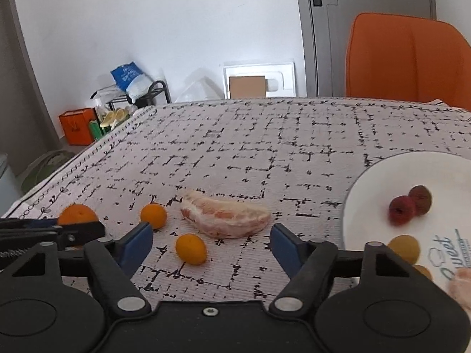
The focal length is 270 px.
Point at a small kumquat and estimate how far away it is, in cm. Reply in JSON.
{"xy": [191, 249], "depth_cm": 19.5}
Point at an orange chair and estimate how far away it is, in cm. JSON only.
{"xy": [414, 62], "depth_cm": 52.8}
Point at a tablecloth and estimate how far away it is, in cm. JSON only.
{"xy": [274, 141], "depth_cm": 33.2}
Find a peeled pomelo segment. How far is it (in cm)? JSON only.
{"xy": [225, 218], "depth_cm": 21.4}
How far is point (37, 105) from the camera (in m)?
2.253
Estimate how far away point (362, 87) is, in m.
0.537
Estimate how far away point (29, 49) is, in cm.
202.2
